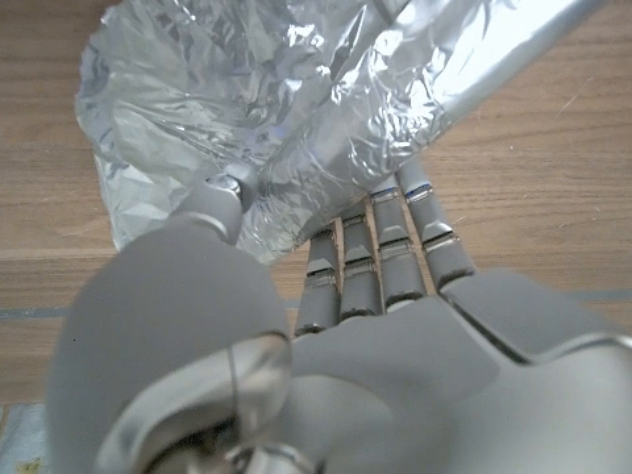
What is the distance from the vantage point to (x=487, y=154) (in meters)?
0.18

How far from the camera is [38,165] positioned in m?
0.17

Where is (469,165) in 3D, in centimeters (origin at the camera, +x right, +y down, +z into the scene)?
(9.4, -4.0, 18.0)

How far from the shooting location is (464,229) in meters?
0.22

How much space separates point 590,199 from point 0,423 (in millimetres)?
769

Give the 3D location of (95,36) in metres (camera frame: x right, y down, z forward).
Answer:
(-0.088, -0.073, 0.118)

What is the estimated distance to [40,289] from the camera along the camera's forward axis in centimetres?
24.5

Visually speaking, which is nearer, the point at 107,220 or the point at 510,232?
the point at 107,220

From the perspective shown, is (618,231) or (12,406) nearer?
(618,231)

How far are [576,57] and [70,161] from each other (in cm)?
26.4

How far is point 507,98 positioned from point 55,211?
0.27m

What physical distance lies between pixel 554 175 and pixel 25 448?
70.5 centimetres

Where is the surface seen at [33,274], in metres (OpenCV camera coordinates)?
(-0.225, 0.028, 0.232)

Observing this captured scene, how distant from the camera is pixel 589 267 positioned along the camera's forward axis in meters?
0.26

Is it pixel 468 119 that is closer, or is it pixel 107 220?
pixel 468 119

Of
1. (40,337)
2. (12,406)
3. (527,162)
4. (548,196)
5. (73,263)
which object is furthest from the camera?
(12,406)

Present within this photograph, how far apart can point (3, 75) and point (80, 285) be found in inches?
6.36

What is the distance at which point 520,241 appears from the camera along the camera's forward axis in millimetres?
233

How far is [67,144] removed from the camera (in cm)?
15.8

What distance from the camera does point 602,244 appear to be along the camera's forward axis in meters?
0.24

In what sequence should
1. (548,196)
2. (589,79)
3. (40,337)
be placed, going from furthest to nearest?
(40,337), (548,196), (589,79)

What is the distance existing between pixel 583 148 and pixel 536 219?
2.16 inches

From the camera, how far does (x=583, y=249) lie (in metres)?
0.24
